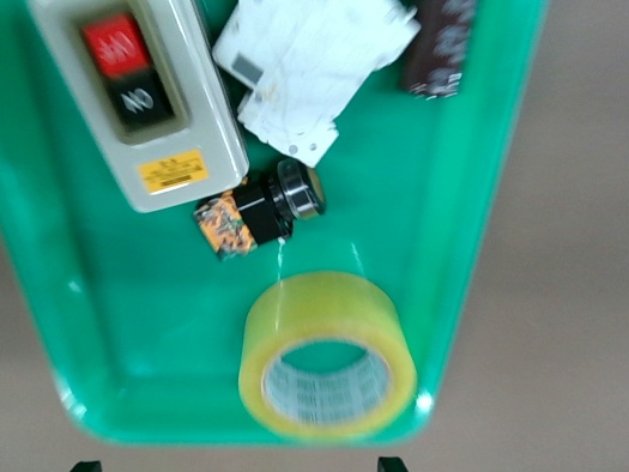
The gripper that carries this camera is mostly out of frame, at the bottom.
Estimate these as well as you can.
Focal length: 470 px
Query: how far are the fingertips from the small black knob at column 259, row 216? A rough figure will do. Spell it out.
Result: One hundred thirty-three millimetres.
